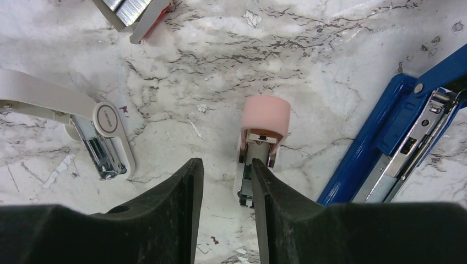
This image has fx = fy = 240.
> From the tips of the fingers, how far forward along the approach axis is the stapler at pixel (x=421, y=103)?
About 1.4 centimetres, forward only.
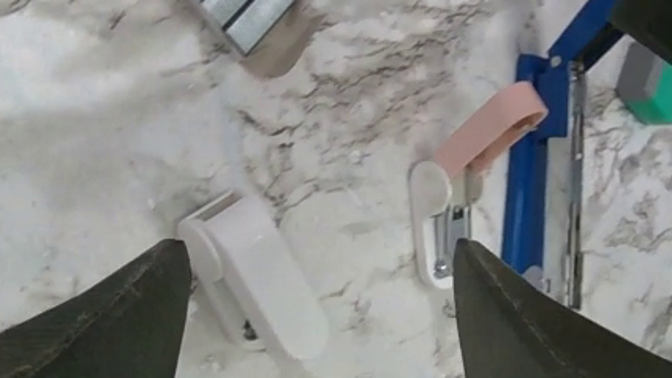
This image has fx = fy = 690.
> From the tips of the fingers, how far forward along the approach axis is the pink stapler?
About 11.9 centimetres, forward only.
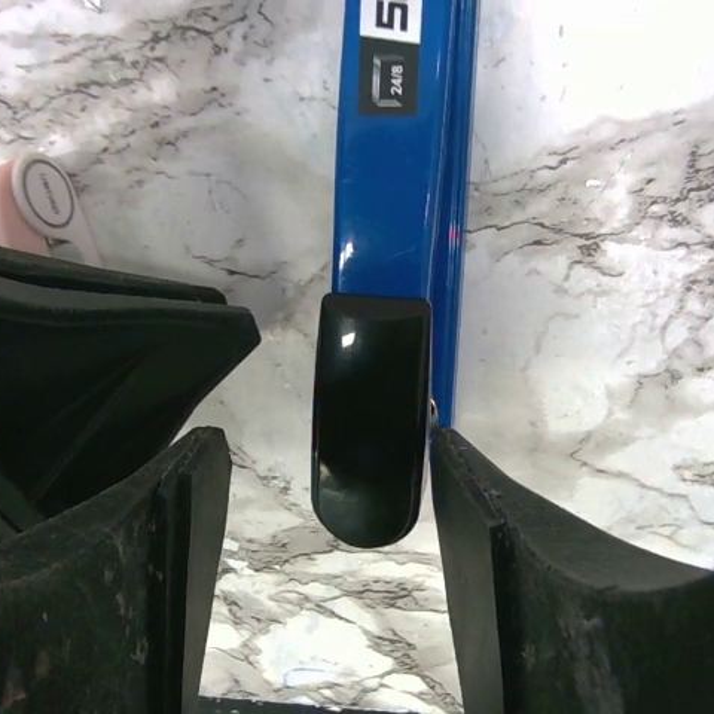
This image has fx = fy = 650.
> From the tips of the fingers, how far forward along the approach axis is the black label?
About 5.5 centimetres, forward only.
